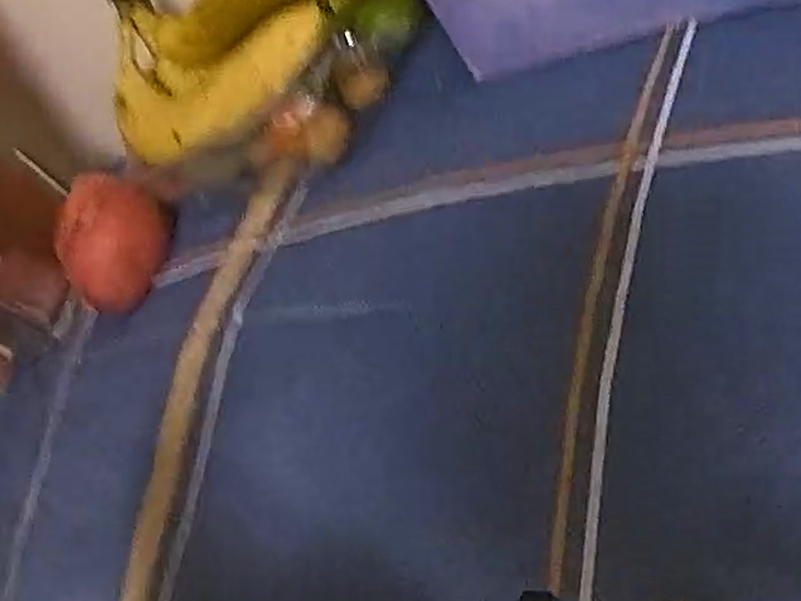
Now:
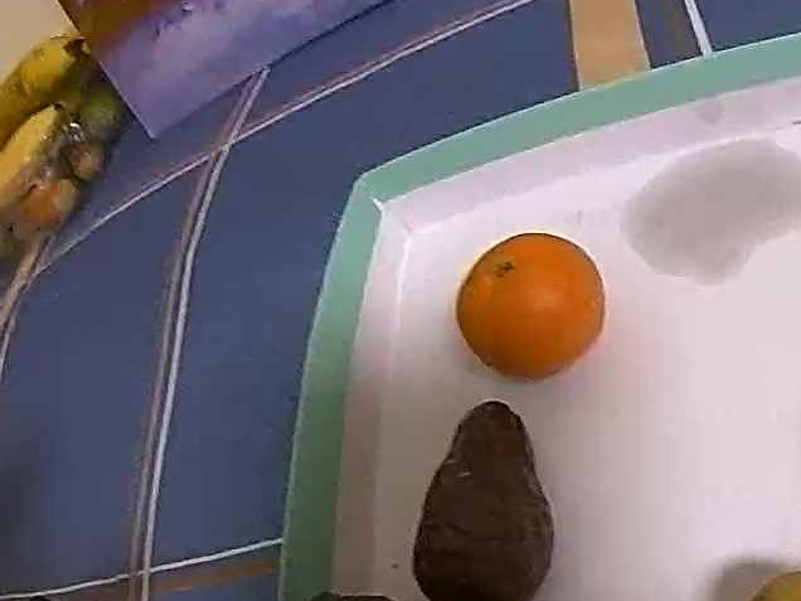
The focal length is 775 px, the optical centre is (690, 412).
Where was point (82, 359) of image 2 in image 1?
[372, 464]
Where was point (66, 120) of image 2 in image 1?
[337, 29]
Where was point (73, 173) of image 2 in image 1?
[343, 102]
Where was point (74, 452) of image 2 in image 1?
out of view
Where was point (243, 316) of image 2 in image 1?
[740, 575]
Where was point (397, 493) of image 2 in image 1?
out of view
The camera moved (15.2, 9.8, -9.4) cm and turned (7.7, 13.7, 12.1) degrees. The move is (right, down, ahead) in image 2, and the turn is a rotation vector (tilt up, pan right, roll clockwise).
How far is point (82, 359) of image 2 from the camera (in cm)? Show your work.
In image 1: (372, 464)
Lens distortion: too large to triangulate
Depth ≈ 29.1 cm
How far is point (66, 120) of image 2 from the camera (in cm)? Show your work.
In image 1: (337, 29)
Lens distortion: too large to triangulate
Depth ≈ 35.0 cm
